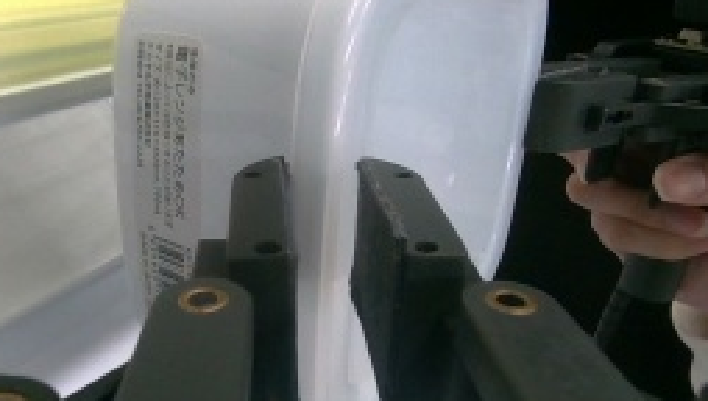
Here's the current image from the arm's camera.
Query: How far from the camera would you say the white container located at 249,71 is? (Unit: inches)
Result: That's 5.0 inches.
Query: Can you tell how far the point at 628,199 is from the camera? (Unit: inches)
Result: It's 10.5 inches away.
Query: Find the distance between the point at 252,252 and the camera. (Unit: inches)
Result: Estimated at 3.1 inches.
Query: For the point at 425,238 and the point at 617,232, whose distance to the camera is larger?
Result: It's the point at 617,232.
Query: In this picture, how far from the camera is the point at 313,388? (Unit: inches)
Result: Its depth is about 4.8 inches.
